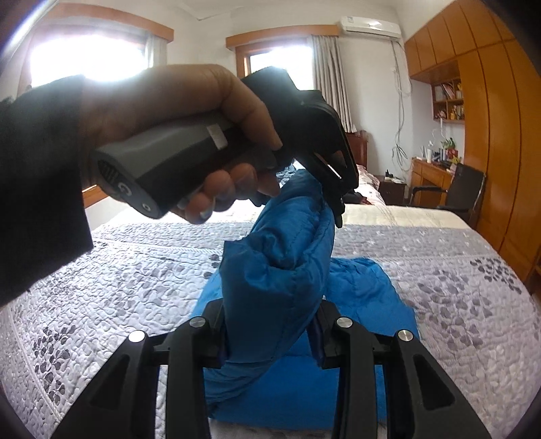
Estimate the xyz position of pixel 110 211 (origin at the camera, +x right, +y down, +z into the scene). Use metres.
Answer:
(-1.367, -0.165, 1.399)

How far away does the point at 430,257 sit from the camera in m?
0.35

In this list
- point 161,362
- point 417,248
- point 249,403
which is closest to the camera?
point 161,362

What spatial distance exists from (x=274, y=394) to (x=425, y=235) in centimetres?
50.1

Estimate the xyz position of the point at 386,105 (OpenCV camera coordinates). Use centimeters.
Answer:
(153.9, -164.6, 206.5)

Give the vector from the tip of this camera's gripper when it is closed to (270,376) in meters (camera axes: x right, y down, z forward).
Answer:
(0.000, 0.114, 0.047)

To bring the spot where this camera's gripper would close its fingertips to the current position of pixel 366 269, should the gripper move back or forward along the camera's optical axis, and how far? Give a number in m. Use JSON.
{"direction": "forward", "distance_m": 0.175}

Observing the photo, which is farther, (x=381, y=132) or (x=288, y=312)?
(x=381, y=132)

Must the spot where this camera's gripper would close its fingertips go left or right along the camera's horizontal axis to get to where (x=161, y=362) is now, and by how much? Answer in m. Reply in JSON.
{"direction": "left", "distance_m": 0.043}

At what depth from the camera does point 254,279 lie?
0.07 meters

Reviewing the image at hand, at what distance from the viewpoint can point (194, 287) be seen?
0.34 metres

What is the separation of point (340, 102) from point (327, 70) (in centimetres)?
46.9

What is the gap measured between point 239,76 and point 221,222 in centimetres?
277.2

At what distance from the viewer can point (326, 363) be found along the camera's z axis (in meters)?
0.06

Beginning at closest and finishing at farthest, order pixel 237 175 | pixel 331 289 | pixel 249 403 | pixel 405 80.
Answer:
pixel 237 175 < pixel 249 403 < pixel 331 289 < pixel 405 80

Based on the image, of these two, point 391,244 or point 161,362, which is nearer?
point 161,362

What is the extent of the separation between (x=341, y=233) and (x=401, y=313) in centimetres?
27.6

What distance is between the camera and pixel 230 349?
0.254 feet

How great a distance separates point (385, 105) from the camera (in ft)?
6.80

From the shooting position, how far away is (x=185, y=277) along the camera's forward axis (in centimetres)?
37.1

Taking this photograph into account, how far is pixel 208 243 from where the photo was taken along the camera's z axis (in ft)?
1.58

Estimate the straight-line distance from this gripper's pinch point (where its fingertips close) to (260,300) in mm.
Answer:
59

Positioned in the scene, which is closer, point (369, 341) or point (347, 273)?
point (369, 341)

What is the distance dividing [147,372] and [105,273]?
0.49 m

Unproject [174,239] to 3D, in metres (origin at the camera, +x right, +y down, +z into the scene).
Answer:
(-0.254, 0.025, 0.512)

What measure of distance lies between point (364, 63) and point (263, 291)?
3.12 meters

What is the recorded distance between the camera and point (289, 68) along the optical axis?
220.8 centimetres
